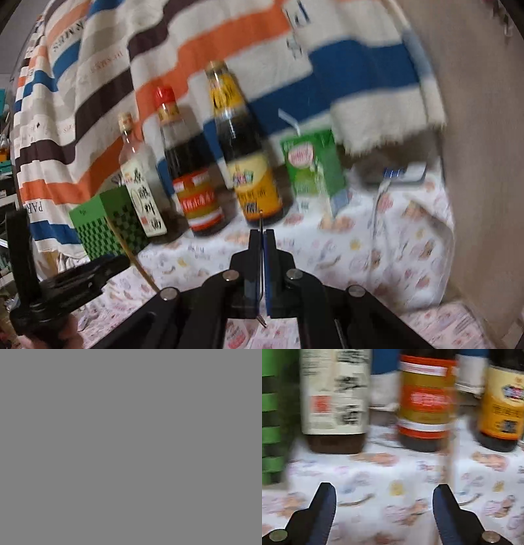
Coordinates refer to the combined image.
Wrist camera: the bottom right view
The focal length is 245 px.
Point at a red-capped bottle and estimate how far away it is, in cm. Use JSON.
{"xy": [429, 351], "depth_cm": 23.3}
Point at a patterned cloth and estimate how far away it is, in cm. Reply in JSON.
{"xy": [391, 518], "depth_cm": 25.4}
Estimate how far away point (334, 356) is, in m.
0.21
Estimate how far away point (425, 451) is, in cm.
26.7
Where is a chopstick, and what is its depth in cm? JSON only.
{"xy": [445, 464], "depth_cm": 24.4}
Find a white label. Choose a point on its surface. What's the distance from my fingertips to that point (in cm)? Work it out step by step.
Where the fingertips would meet: at (381, 489), depth ≈ 13.1 cm
White label: at (337, 351), depth ≈ 21.2 cm
Forward = object depth − fingertip depth = 21.2 − 13.1 = 8.1 cm
Right of the fingertips ≈ -3.9 cm
Down from the fingertips ≈ -10.2 cm
Straight-line distance = √(forward² + right² + down²) = √(8.1² + (-3.9)² + (-10.2)²) = 13.6 cm
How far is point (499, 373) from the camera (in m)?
0.25
